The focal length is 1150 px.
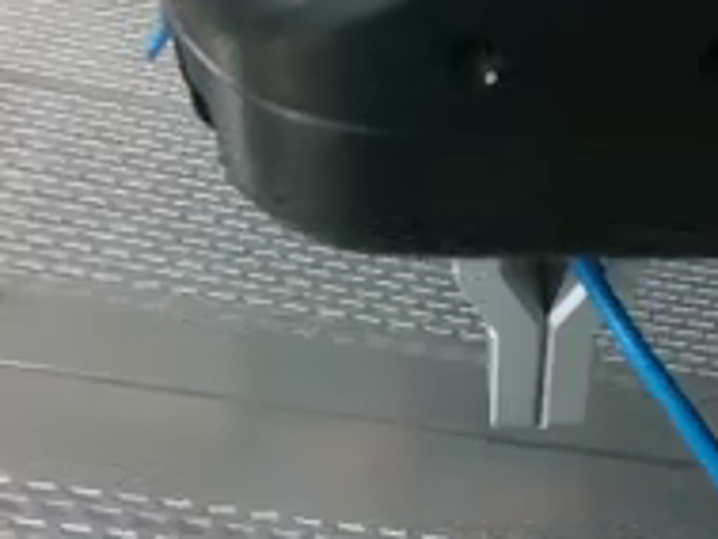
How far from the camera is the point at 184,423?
56.8cm

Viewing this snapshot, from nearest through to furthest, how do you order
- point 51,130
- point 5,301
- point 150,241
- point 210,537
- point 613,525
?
point 210,537, point 613,525, point 5,301, point 150,241, point 51,130

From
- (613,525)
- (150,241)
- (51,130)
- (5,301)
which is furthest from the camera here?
(51,130)

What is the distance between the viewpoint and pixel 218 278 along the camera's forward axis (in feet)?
2.121

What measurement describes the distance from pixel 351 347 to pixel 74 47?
1.008ft

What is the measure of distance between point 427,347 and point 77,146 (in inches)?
9.78

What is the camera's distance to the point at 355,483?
554 millimetres

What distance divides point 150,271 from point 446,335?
16.6 centimetres

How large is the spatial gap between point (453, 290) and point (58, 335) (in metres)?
0.219

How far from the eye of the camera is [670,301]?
0.687m

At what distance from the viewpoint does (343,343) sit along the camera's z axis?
0.624 m

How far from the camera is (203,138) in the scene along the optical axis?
73.5 centimetres

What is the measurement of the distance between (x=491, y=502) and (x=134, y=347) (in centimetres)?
19.9

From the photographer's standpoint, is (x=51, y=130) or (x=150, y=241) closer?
(x=150, y=241)

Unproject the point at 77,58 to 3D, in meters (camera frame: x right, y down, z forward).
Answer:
(-0.180, -0.135, 0.777)

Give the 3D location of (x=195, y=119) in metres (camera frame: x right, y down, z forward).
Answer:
(-0.102, -0.094, 0.748)

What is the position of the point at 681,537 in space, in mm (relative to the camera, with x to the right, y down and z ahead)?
(160, 133, 556)

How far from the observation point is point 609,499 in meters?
0.568

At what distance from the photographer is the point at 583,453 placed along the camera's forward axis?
0.588m

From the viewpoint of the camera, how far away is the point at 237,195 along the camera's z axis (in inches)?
27.57

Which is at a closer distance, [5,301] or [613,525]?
[613,525]

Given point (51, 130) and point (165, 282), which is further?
point (51, 130)

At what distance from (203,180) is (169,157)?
0.028m
